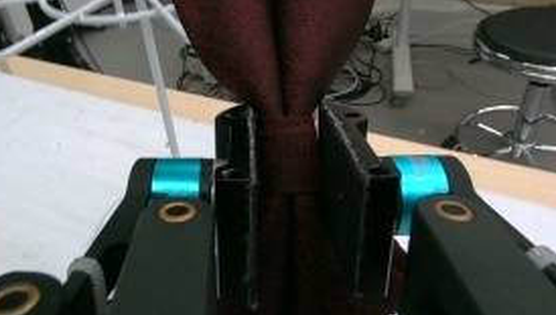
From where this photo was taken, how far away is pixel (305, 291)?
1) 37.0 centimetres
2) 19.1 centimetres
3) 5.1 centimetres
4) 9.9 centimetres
4

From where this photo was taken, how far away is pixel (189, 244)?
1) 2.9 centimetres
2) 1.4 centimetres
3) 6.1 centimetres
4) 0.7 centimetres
3

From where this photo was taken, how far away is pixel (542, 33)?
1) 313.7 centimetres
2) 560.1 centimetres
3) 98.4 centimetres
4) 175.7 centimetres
3

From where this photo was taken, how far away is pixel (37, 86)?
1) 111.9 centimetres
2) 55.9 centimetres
2

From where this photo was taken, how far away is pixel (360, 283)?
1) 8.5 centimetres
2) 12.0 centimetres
1

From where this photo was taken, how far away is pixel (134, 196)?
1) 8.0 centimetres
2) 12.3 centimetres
1

